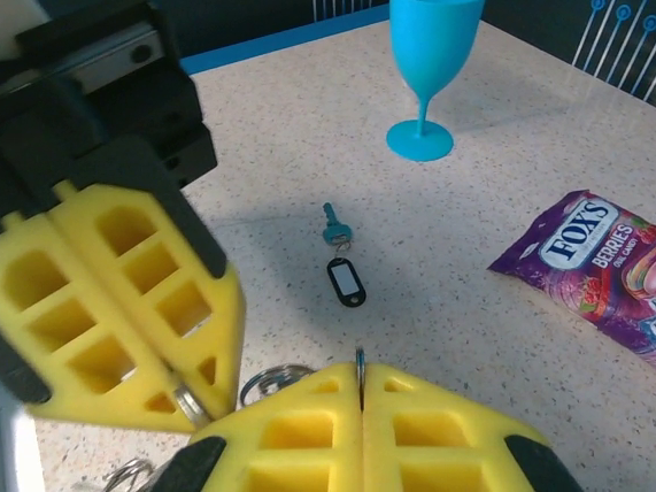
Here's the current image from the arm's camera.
Assuming x increases rightward, does the goblet have a larger x-coordinate than the image's centre pixel? yes
Should a hand pushing the goblet toward the gripper rest on its right side, camera's view? yes
